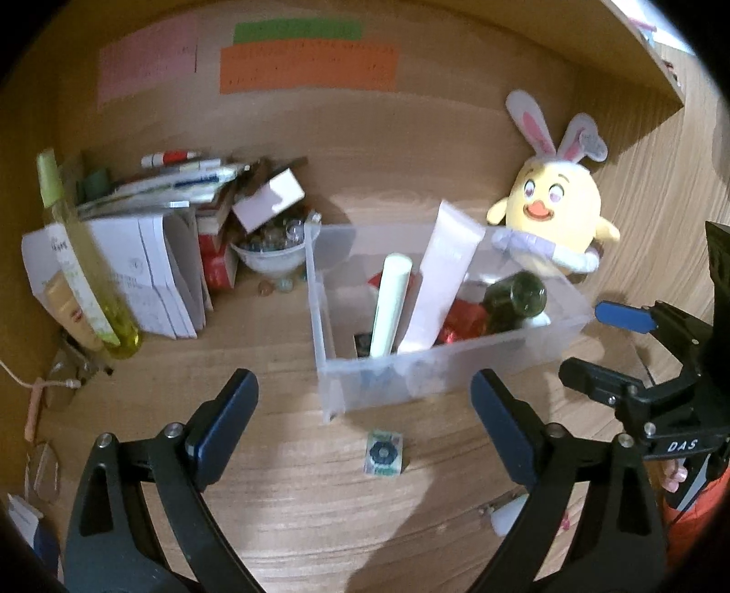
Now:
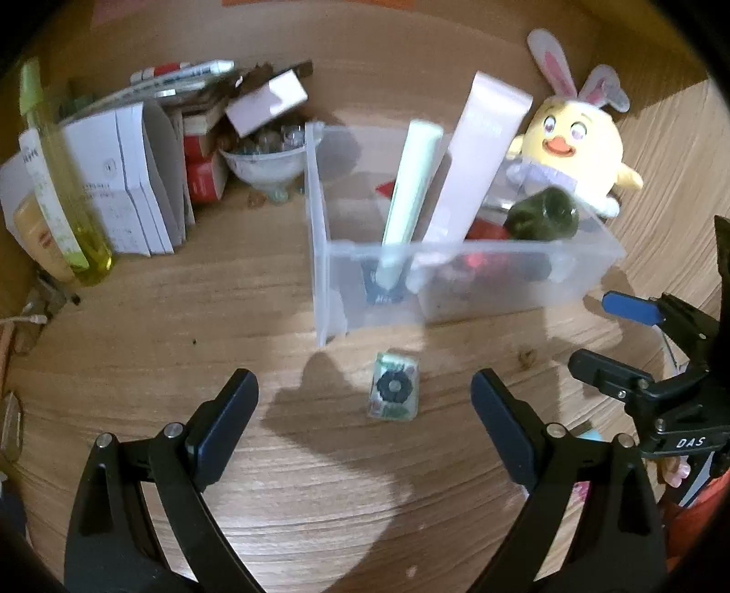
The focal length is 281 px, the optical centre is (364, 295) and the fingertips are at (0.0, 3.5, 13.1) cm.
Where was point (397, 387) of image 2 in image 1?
[385, 453]
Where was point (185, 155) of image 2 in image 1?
[200, 251]
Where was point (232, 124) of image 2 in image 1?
[239, 221]
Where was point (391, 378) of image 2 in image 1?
[381, 447]
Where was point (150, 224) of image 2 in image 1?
[175, 313]
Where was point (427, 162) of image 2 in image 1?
[400, 291]
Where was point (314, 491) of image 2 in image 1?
[323, 530]
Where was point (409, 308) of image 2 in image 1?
[397, 388]
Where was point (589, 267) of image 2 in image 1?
[560, 335]
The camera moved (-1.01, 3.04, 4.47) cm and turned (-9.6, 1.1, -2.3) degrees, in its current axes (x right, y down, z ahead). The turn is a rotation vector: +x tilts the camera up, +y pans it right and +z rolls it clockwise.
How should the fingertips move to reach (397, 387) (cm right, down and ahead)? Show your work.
Match in image 1: (385, 453)
Lens distortion: noticeable, but triangulation still works here
Corrected for the turn = (385, 453) rotated by (9.6, -1.1, 2.3) degrees = (373, 396)
Disparity in x = 373 − 397 = -24 px
Pixels from centre = 373 − 364 = 9 px
Depth = (focal length × move right − pixels from centre × move ahead) / disparity = (281 × (-1.01) − 9 × 4.47) / (-24) = (-283.81 − 40.23) / (-24) = -324.04 / (-24) = 13.5 cm
Right of the camera ≈ 1.6 cm
Down from the camera ≈ 4.6 cm
From the fingertips = (right, down, depth) − fingertips = (1.6, 4.6, 13.5) − (0.0, 3.5, 13.1) = (1.6, 1.1, 0.4) cm
Would closing now pinch that exact spot? maybe
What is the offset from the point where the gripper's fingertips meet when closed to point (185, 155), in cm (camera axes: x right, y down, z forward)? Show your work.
Match in image 1: (200, 251)
Lens distortion: too large to triangulate
Depth ≈ 18.5 cm
Right of the camera ≈ -15.6 cm
Down from the camera ≈ -12.1 cm
From the fingertips = (right, down, depth) − fingertips = (-15.6, -12.1, 18.5) − (0.0, 3.5, 13.1) = (-15.6, -15.6, 5.4) cm
Would closing now pinch that exact spot? no
